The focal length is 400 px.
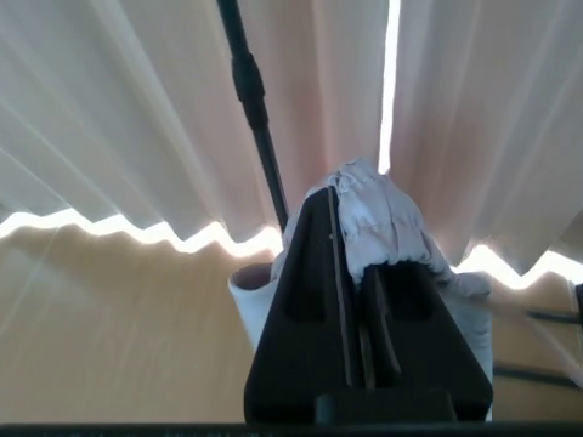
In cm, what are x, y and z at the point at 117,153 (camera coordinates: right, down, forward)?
(-38.8, -14.6, 89.5)

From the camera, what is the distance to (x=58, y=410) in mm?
1118

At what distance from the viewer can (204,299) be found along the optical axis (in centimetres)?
119.7

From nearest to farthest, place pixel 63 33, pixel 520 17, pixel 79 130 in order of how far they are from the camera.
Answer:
pixel 520 17 → pixel 63 33 → pixel 79 130

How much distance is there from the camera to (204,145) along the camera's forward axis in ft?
2.70

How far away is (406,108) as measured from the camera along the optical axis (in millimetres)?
624

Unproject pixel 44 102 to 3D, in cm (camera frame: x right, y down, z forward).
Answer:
(-47.4, -22.3, 77.4)

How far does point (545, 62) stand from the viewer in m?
0.49

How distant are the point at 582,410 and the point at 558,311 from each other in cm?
24.4

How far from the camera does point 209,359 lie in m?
1.12

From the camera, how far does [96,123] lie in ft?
2.60

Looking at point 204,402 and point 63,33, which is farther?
point 204,402

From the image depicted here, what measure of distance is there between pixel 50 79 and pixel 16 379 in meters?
0.93

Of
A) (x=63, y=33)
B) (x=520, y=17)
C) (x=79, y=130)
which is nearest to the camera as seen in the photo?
(x=520, y=17)

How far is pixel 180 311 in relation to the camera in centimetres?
119.0

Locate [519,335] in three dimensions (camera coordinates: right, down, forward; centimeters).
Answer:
(61.7, 31.8, 102.3)

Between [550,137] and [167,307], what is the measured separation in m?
1.07

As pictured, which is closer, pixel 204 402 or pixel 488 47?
pixel 488 47

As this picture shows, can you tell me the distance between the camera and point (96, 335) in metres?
1.20

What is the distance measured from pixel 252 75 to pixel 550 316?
1.02 meters

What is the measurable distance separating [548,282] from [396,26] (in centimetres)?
90.0

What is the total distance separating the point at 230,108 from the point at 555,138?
56.8 cm

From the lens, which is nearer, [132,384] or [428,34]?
[428,34]
